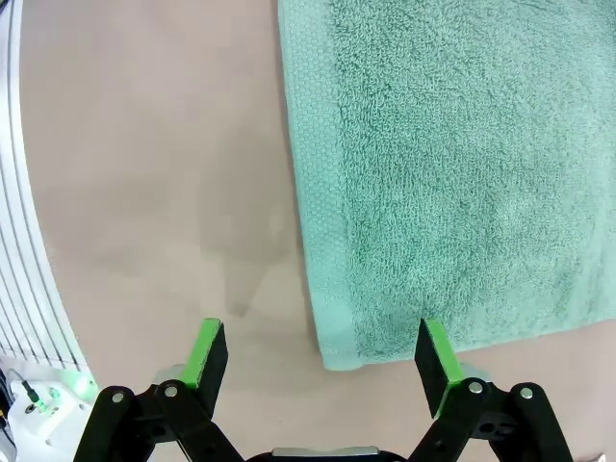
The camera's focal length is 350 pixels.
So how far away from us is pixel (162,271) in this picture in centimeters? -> Pixel (162,271) appears at a camera distance of 15.2 centimetres.
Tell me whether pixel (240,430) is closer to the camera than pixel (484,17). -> nope
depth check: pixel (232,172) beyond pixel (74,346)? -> nope
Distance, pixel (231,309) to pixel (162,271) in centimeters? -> Between pixel (231,309) and pixel (162,271), the distance is 3.7 centimetres.
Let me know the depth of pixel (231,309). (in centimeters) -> The distance from the camera to pixel (231,309) is 15.6 centimetres.
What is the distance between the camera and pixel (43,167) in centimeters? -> Along the camera's viewing axis, pixel (43,167) is 13.8 centimetres out.
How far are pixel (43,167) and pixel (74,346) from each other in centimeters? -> distance from pixel (43,167) to pixel (74,346) is roughly 30.9 centimetres
